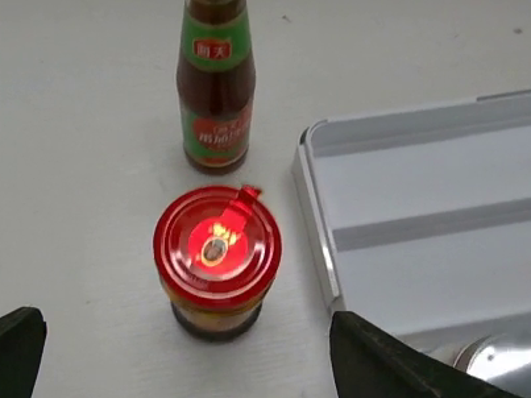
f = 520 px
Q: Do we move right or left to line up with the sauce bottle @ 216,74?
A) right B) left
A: A
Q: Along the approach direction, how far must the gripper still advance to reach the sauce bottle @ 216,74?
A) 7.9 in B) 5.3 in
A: A
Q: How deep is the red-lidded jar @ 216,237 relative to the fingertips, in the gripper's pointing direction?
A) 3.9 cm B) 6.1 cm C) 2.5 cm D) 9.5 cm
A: D
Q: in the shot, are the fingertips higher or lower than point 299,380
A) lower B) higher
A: B
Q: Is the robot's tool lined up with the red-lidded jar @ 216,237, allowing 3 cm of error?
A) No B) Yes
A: A
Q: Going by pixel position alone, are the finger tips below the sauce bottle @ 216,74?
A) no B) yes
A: B
